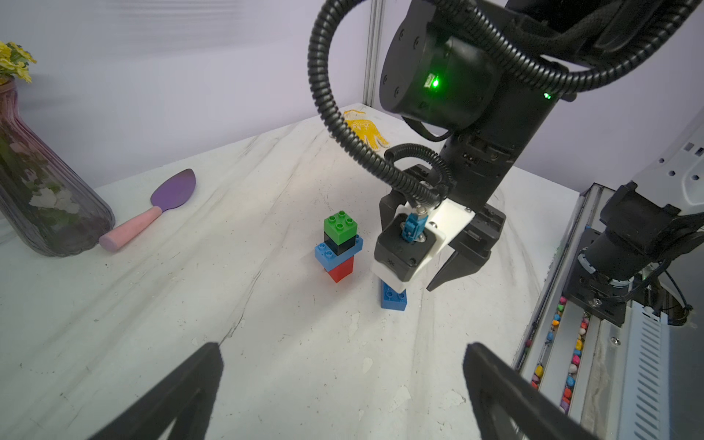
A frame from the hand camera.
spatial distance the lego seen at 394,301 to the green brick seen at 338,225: 12.8cm
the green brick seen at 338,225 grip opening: 3.7cm
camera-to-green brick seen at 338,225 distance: 31.3cm
